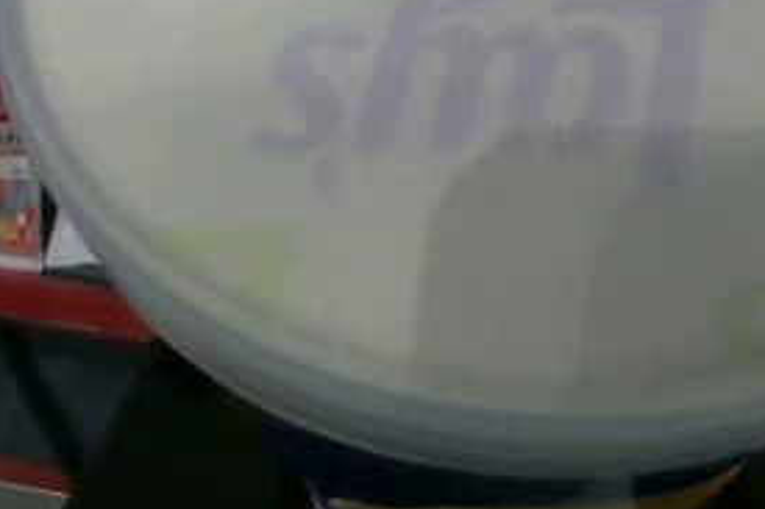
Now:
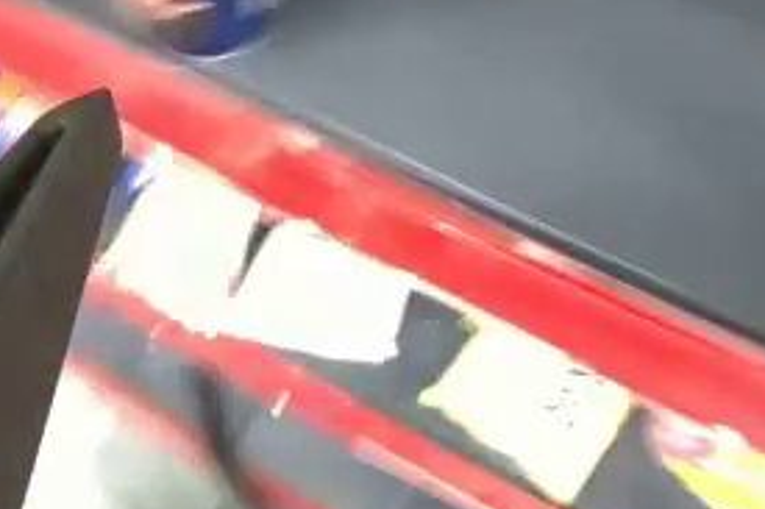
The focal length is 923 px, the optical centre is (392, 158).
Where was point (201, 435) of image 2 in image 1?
[57, 446]
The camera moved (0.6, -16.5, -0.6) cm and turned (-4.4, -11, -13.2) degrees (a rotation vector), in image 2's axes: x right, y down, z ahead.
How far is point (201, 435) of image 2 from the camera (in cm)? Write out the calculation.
Match in image 1: (57, 446)
Lens distortion: small
With the camera's turn undone = (57, 446) rotated by (4.4, 11, 13.2) degrees = (205, 299)
Disparity in y = 299 - 435 = -136 px
Pixels from centre = 299 - 158 = 141 px
Depth = (focal length · move down - pixels from centre · move ahead) / disparity = (923 · (-16.5) - 141 · (-0.6)) / (-136) = (-15229.5 - (-84.6)) / (-136) = -15144.9 / (-136) = 111.4 cm
